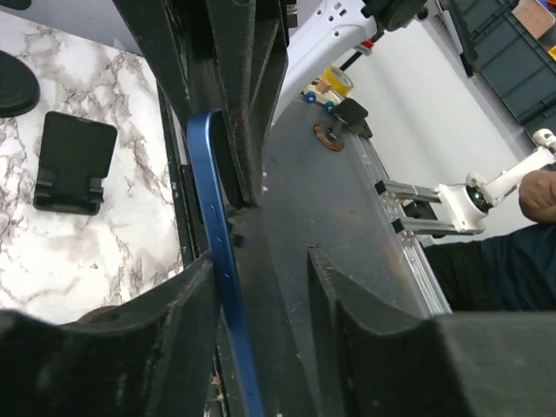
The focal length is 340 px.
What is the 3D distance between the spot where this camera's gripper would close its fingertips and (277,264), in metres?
0.413

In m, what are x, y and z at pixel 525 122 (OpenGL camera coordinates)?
(1.404, 0.520, -1.930)

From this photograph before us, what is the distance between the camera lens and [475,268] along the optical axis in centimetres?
102.6

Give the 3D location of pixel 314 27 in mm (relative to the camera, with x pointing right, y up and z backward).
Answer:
(40, 221, -404)

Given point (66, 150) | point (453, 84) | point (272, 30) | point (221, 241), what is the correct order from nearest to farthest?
point (221, 241), point (272, 30), point (66, 150), point (453, 84)

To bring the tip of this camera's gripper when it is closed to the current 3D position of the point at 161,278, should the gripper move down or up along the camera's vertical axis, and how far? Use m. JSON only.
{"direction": "down", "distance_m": 0.066}

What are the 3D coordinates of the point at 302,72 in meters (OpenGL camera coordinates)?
(0.028, 0.173, -0.418)

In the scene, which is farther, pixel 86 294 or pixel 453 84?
pixel 453 84

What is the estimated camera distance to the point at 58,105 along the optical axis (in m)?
0.478

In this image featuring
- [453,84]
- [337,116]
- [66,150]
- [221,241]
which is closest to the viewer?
[221,241]

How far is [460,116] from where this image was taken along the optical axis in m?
2.228

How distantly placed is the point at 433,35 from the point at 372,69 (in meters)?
0.497

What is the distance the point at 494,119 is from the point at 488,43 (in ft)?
1.526

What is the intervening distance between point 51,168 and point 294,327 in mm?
379

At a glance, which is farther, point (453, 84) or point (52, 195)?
point (453, 84)

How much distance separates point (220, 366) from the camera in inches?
16.76

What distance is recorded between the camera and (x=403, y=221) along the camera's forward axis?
812mm

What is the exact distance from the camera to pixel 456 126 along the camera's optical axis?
2.244 m

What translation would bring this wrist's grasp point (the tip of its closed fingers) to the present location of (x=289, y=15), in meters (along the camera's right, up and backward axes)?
(0.011, 0.107, -0.002)

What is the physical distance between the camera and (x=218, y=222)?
0.383 ft

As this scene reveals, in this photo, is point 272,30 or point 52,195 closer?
point 272,30

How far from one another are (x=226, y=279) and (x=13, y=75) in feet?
1.665

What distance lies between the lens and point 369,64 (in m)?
2.710

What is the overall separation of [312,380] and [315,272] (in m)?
0.433

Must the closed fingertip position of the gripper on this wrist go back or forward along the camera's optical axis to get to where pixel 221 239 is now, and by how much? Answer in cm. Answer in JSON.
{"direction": "back", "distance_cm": 3.1}

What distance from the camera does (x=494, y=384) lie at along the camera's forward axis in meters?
0.030

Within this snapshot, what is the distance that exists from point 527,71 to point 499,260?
1.534 metres
